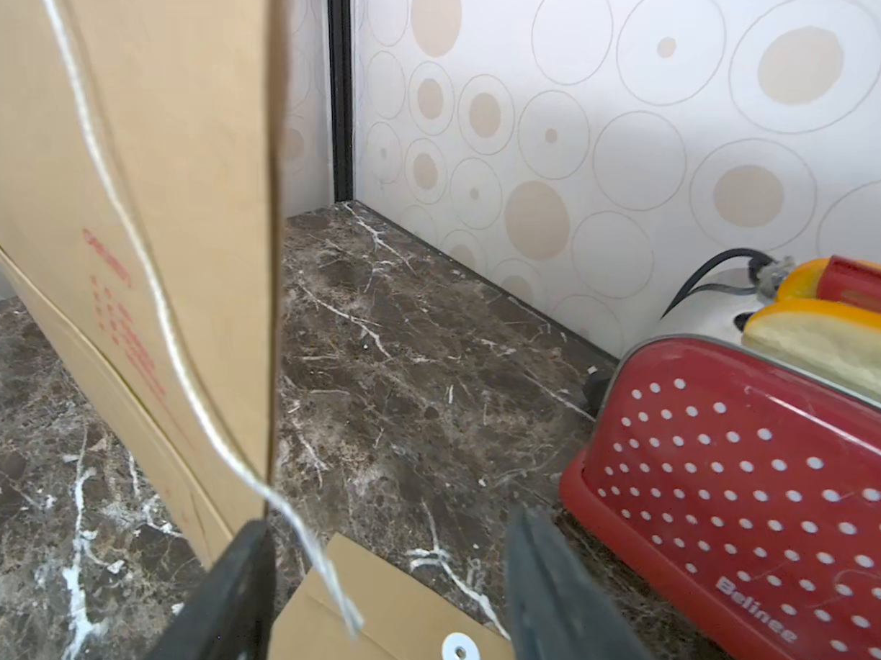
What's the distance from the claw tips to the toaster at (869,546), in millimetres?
307 millimetres
